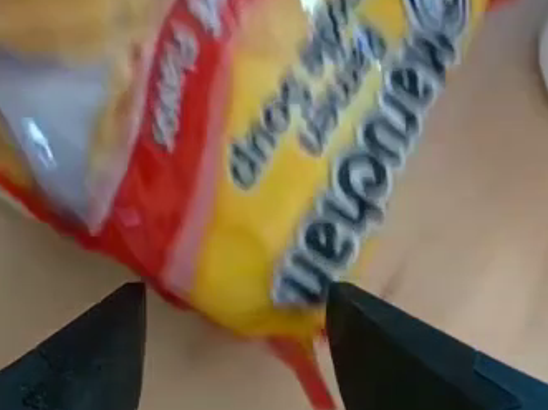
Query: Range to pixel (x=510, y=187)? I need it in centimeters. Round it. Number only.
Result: 19
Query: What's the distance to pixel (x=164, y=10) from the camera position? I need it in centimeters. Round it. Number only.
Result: 11
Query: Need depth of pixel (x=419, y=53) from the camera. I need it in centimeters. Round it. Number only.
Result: 14
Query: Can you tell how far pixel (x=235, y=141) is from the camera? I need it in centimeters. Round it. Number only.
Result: 11
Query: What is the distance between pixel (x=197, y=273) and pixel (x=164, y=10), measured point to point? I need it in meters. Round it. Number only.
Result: 0.06
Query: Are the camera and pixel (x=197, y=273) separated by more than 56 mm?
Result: Yep
